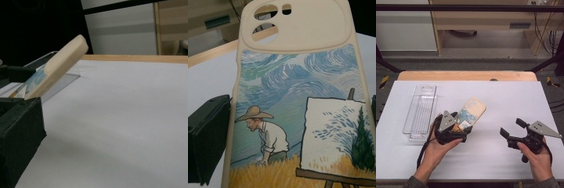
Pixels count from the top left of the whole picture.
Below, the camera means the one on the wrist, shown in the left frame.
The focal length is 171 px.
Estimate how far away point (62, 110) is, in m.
0.365
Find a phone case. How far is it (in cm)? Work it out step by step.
Position in the image: (61, 59)
Opposite edges: (24, 98), (84, 38)
Span in pixels = √((84 - 24)² + (98 - 38)²) = 85 px
True span ≈ 9.6 cm
Distance = focal length · true span / span in pixels = 171 · 9.6 / 85 = 19.3 cm
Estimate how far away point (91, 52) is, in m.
1.740
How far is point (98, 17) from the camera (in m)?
1.664
